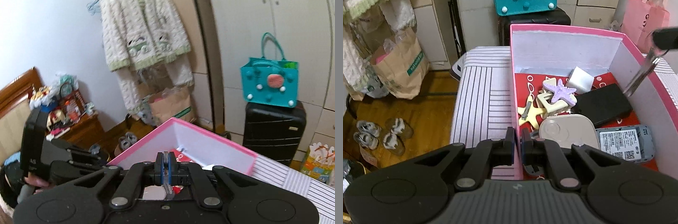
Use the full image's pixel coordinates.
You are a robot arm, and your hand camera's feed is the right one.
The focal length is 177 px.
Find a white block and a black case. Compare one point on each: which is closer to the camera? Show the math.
White block: at (582, 80), depth ≈ 28.3 cm
Black case: at (603, 104), depth ≈ 24.5 cm
Comparison: 24.5 < 28.3
Closer: black case
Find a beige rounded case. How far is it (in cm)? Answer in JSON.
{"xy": [569, 131], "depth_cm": 20.8}
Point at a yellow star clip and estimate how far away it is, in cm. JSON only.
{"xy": [529, 114], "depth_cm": 25.4}
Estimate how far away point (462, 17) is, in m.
0.907
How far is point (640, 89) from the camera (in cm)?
23.0
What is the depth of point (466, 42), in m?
1.042
